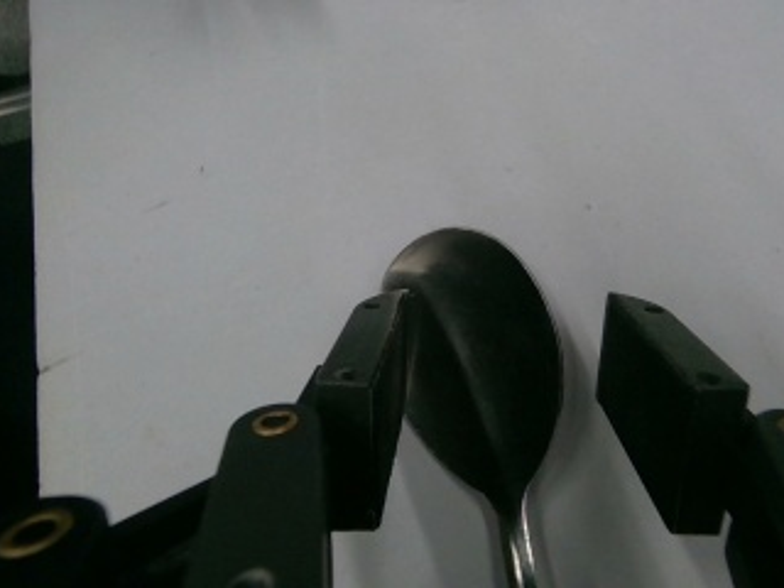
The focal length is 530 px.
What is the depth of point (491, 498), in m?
0.090
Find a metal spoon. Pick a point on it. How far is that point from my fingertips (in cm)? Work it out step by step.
Where the fingertips would meet: at (495, 325), depth ≈ 11.2 cm
Metal spoon: at (483, 403), depth ≈ 8.3 cm
Ahead = object depth - fingertip depth = 8.3 - 11.2 = -2.9 cm
Right of the fingertips ≈ -0.4 cm
Down from the fingertips ≈ 1.0 cm
Total distance = √(ahead² + right² + down²) = √((-2.9)² + (-0.4)² + 1.0²) = 3.1 cm
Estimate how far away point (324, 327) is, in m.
0.118
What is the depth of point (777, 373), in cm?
10.8
